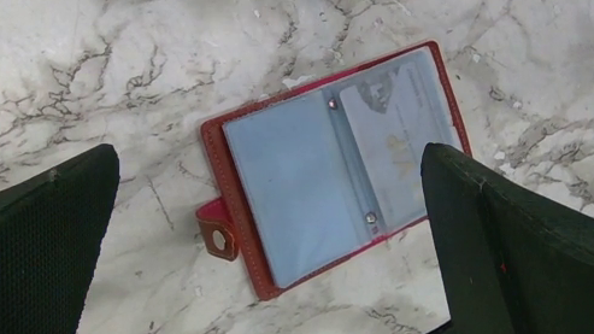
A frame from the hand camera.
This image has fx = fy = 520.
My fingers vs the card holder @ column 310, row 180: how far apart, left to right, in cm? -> right 1.6 centimeters
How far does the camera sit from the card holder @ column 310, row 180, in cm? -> 29.3 centimeters
